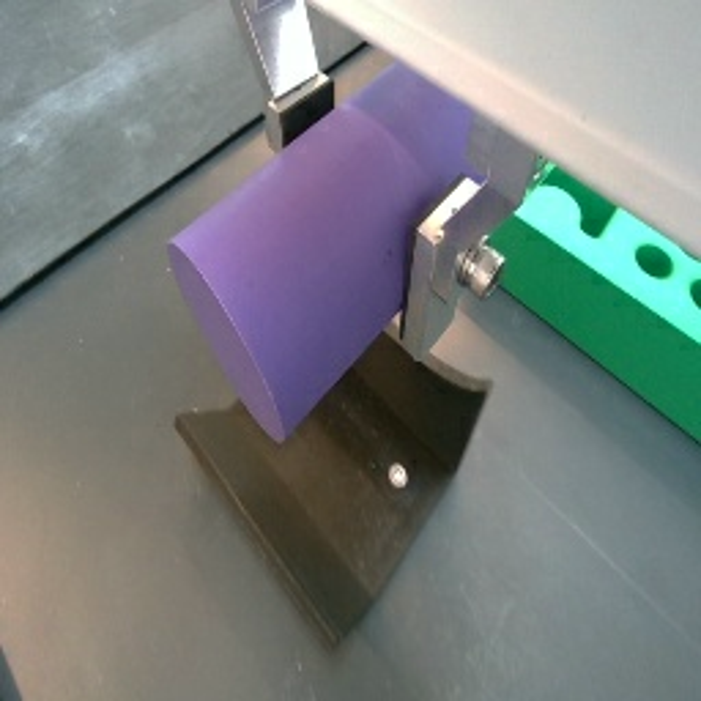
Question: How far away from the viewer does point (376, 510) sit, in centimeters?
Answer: 23.5

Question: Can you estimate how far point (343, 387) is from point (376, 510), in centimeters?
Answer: 6.2

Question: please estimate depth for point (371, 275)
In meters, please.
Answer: 0.123

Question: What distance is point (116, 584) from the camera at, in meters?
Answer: 0.227

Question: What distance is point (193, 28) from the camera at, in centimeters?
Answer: 36.5

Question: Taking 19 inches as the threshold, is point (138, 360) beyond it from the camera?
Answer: nope

